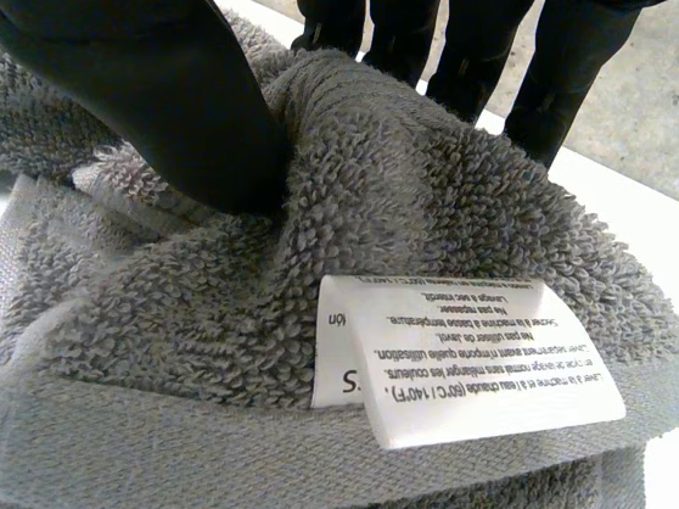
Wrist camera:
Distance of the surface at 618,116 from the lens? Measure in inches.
23 in

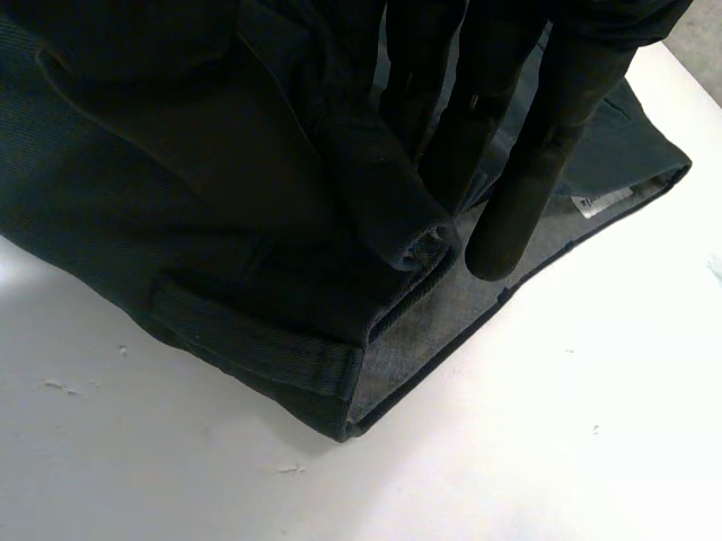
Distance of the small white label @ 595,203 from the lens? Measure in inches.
11 in

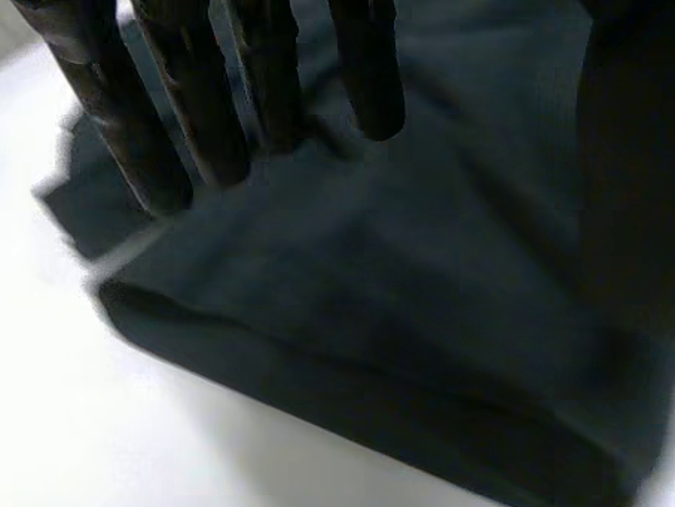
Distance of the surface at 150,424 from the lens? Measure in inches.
9 in

